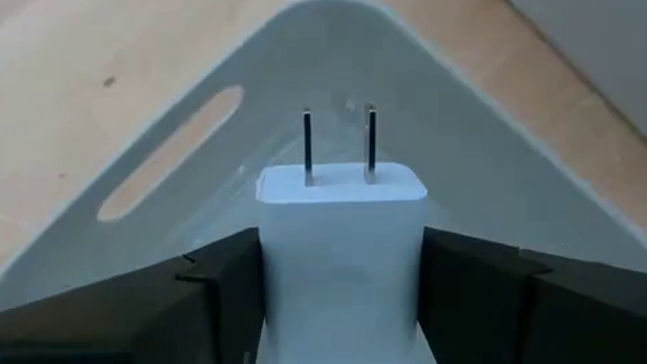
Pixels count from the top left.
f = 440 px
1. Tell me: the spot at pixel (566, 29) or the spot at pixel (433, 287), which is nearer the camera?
The spot at pixel (433, 287).
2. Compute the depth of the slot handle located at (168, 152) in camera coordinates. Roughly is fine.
192 mm.
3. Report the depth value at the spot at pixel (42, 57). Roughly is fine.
191 mm.
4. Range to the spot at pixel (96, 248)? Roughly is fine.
183 mm.
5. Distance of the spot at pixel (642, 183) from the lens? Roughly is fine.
207 mm.
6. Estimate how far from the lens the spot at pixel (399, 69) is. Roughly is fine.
205 mm.
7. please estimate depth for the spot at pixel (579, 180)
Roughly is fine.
203 mm.
